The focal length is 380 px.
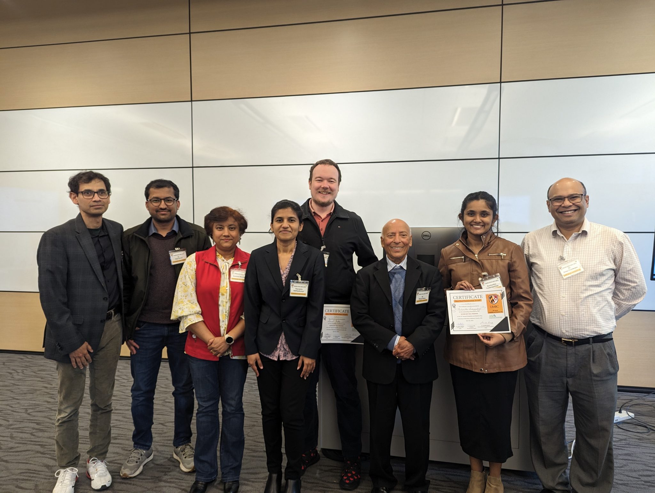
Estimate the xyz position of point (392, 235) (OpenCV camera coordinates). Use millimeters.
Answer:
(346, -59, 2057)

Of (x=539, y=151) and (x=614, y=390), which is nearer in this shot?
(x=614, y=390)

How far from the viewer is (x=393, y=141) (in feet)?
13.2

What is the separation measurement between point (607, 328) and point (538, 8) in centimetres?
326

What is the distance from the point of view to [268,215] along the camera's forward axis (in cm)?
430

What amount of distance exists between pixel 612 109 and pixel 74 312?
468cm

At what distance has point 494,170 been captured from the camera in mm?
3875

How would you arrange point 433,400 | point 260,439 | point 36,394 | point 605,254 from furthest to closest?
point 36,394, point 260,439, point 433,400, point 605,254

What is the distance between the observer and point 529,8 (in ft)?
12.2

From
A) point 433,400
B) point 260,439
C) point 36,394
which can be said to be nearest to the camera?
point 433,400

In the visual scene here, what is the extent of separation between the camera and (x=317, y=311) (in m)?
2.03

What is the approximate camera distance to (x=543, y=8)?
3.69 metres

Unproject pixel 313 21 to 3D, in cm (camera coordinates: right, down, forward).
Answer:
(-15, -241, 412)

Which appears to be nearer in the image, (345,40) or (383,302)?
(383,302)

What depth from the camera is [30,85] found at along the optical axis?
4.70 metres

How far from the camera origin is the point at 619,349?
376cm

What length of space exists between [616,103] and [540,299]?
274 cm

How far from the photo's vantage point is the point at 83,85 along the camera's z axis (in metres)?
4.61

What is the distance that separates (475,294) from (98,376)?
7.05 feet

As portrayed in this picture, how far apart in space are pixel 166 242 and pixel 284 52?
9.25 feet

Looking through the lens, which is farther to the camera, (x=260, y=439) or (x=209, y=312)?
(x=260, y=439)

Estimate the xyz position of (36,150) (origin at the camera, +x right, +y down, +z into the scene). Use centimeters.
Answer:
(-356, -117, 471)

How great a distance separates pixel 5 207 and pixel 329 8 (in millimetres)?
4558
